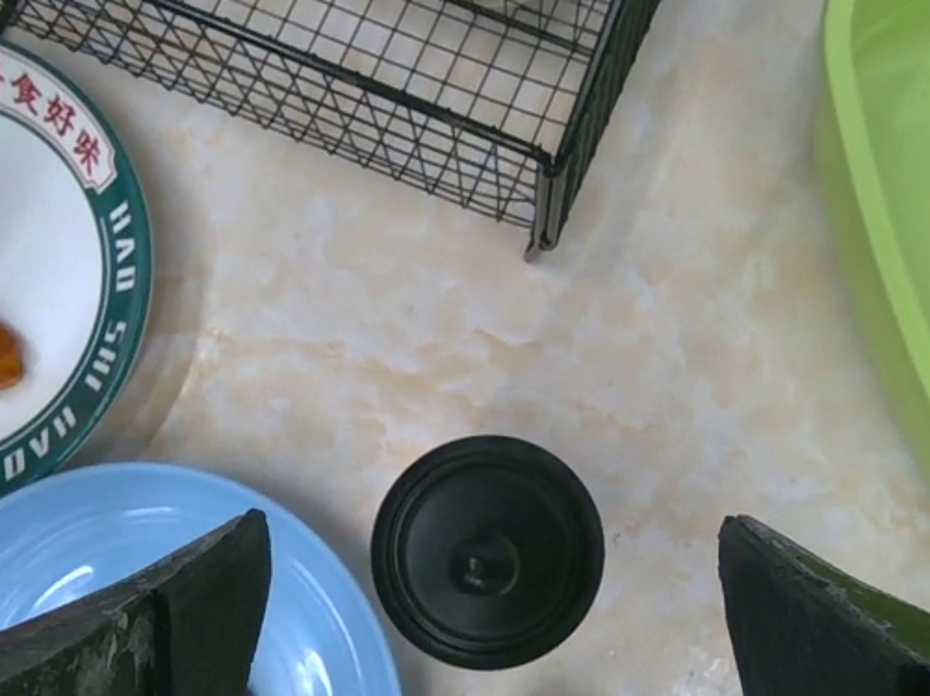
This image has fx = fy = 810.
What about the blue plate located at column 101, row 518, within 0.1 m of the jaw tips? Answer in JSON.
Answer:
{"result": false}
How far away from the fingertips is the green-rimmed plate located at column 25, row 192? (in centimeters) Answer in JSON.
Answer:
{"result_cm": 28.4}
